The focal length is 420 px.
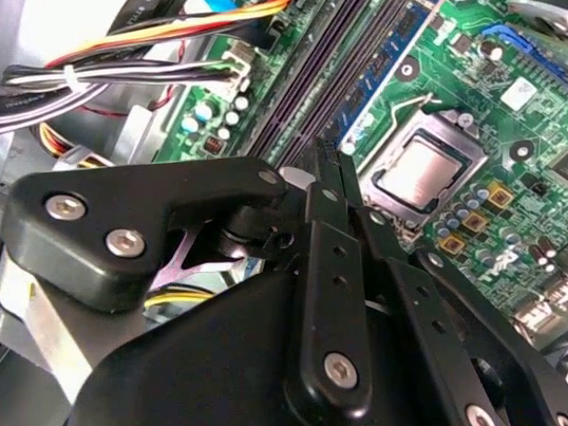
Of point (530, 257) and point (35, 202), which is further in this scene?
point (530, 257)

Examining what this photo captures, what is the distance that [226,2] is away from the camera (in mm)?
141

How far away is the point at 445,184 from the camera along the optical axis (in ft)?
0.696

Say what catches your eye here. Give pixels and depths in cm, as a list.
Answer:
- green motherboard (466, 77): 18.7 cm
- silver processor (422, 171): 20.8 cm
- black slot rails (314, 61): 18.4 cm

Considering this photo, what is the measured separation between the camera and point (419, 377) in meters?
0.077

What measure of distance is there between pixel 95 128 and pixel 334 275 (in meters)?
0.190

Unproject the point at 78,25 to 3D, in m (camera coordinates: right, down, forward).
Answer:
(-0.100, -0.091, 0.201)

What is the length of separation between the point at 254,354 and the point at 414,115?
15.7 centimetres

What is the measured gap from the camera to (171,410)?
5.7 cm

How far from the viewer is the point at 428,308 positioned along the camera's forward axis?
91mm

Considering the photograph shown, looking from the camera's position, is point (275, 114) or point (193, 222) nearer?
point (193, 222)

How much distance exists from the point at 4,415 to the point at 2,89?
0.161 meters

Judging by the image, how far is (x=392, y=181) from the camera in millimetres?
213

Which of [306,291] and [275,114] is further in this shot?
[275,114]

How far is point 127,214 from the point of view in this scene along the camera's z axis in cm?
8.1

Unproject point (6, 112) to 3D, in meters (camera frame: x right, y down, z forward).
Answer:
(-0.094, -0.034, 0.142)

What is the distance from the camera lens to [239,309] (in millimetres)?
78

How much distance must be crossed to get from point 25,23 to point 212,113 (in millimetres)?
104
